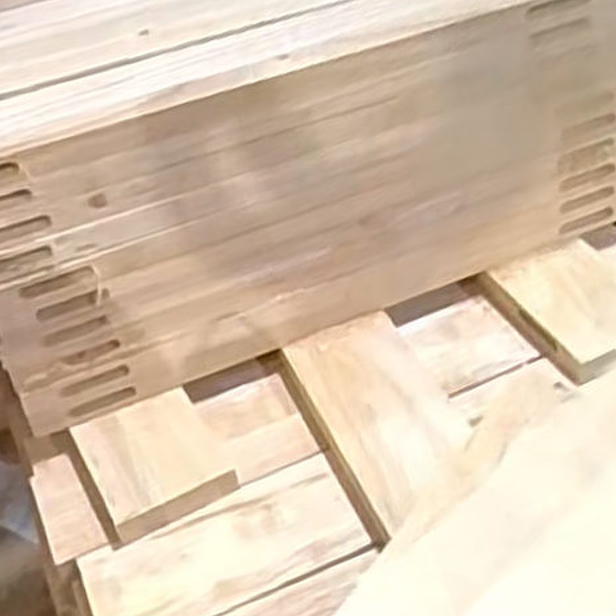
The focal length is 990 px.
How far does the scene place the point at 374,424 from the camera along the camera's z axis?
0.626 meters

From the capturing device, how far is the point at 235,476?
609mm

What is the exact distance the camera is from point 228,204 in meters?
0.618

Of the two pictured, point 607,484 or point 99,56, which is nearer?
point 607,484

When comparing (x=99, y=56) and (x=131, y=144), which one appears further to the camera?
(x=99, y=56)

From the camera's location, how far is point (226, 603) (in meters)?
0.553

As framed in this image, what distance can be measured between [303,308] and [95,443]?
6.50 inches

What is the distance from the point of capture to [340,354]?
66.9 cm

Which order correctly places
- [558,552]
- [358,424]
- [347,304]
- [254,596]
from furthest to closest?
[347,304]
[358,424]
[254,596]
[558,552]

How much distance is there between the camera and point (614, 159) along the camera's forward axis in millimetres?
726

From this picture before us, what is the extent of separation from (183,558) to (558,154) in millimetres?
376

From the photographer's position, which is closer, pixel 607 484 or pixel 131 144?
pixel 607 484

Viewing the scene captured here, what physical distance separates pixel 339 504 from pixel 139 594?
0.126 metres

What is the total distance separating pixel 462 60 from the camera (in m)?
0.636

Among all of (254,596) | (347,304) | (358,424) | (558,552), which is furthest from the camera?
(347,304)

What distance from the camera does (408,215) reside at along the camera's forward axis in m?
0.678

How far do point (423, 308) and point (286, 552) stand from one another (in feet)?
0.763

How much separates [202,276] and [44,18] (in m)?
0.256

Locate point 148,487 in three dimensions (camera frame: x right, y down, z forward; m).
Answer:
(-0.097, 0.108, 0.603)

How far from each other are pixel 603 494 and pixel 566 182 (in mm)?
314

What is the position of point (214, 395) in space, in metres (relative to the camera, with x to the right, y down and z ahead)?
(-0.065, 0.060, 0.686)

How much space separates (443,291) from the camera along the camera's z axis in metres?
0.734

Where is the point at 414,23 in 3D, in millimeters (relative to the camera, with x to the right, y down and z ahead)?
(67, -180, 620)
